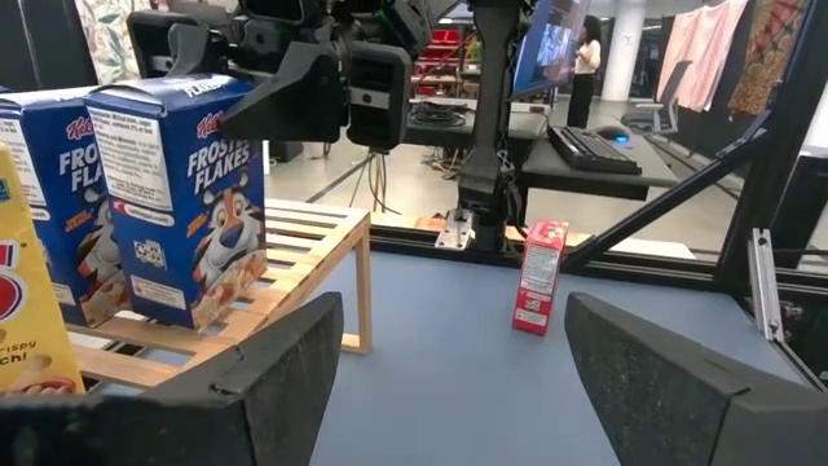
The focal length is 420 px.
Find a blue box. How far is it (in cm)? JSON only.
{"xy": [47, 136], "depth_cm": 19.7}
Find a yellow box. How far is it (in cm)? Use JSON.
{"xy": [39, 364], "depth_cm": 14.8}
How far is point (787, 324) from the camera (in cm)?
60.7
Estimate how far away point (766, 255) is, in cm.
55.5
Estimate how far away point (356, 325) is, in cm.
52.4
